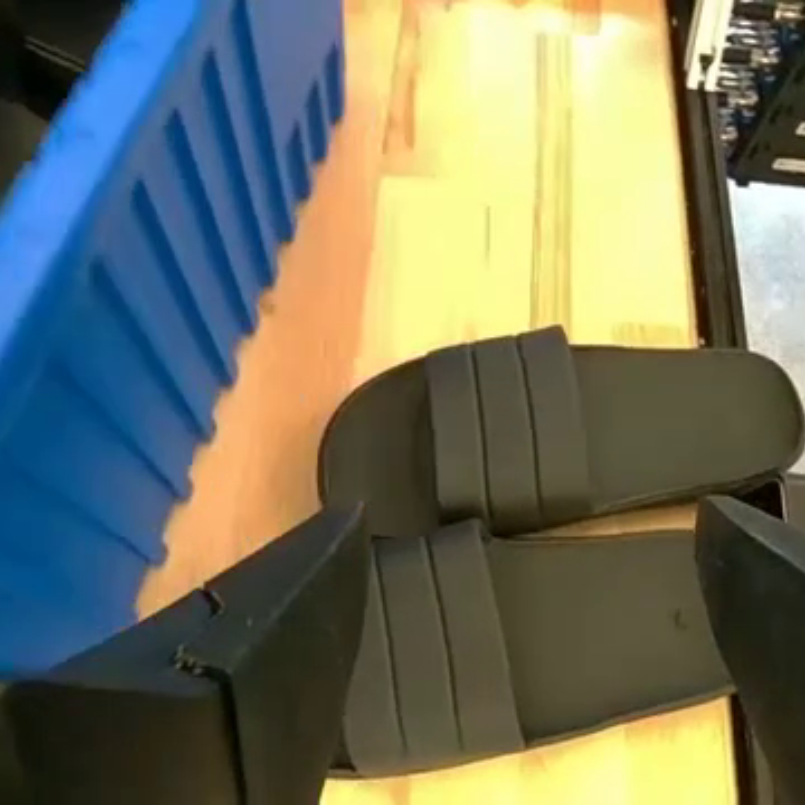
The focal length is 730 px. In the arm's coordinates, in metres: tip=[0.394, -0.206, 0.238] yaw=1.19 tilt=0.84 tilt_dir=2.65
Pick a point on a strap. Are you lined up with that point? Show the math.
Strap: at (430, 716)
Where the gripper would land, going straight down: (419, 686)
Error right in the image: about 0.004 m
Error up in the image: about -0.010 m
Image right, in the arm's axes = (cos(yaw), sin(yaw)) = (cos(1.19), sin(1.19)) = (0.372, 0.928)
Image up, in the arm's axes = (-sin(yaw), cos(yaw)) = (-0.928, 0.372)
Move = error right * image right + error up * image up = 0.004 * (0.372, 0.928) + (-0.010) * (-0.928, 0.372) = (0.011, 0.000) m
Goal = tip + move = (0.394, -0.206) + (0.011, 0.000) = (0.405, -0.206) m
Distance to move = sqrt(0.011^2 + 0.000^2) = 0.011 m
Lined up (within 0.02 m)? 0.011 < 0.02, so yes
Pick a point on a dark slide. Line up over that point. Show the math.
Dark slide: at (524, 432)
Where the gripper would land, going straight down: (419, 686)
Error right in the image: about 0.043 m
Error up in the image: about 0.105 m
Image right, in the arm's axes = (cos(yaw), sin(yaw)) = (cos(1.19), sin(1.19)) = (0.372, 0.928)
Image up, in the arm's axes = (-sin(yaw), cos(yaw)) = (-0.928, 0.372)
Move = error right * image right + error up * image up = 0.043 * (0.372, 0.928) + 0.105 * (-0.928, 0.372) = (-0.081, 0.079) m
Goal = tip + move = (0.394, -0.206) + (-0.081, 0.079) = (0.313, -0.127) m
Distance to move = sqrt((-0.081)^2 + 0.079^2) = 0.113 m
Already lined up (within 0.02 m)? 0.113 >= 0.02, so no
